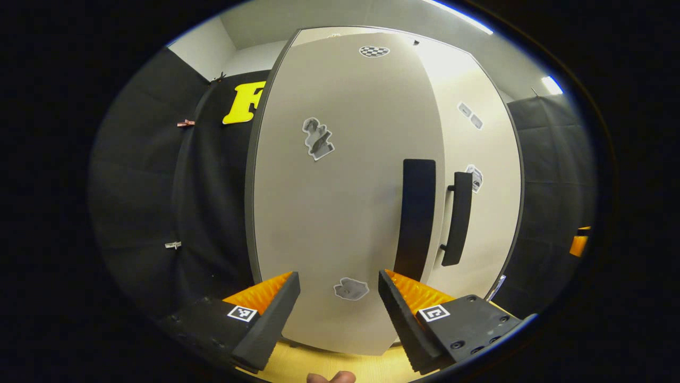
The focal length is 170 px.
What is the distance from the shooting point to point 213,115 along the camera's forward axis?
26.04 inches

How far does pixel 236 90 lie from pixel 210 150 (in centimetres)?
45.6

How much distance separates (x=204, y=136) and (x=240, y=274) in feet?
2.78

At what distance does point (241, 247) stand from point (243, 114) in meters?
0.77

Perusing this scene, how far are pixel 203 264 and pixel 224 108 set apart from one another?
3.216 feet

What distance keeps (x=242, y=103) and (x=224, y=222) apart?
717 mm

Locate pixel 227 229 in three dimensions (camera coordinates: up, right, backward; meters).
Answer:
(-0.190, -0.534, -0.673)

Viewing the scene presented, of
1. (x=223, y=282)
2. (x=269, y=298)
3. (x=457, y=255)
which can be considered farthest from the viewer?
(x=223, y=282)

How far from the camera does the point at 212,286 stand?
2.027 ft

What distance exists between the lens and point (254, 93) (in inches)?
28.22

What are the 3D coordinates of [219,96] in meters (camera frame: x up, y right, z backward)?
(0.669, -0.723, -0.670)

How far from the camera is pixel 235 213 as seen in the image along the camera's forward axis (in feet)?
2.25

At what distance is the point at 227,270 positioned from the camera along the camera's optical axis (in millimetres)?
659

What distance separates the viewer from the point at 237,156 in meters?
0.70

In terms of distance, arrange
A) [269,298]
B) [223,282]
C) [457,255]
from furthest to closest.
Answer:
[223,282] → [457,255] → [269,298]

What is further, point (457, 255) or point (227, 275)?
point (227, 275)

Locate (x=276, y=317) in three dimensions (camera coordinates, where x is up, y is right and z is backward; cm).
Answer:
(-8.8, -3.9, -7.4)

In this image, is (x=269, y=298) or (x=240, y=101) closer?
(x=269, y=298)

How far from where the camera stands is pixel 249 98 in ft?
2.33

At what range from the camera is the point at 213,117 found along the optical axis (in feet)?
2.17

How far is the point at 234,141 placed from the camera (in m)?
0.69

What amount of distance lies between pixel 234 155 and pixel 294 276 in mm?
789
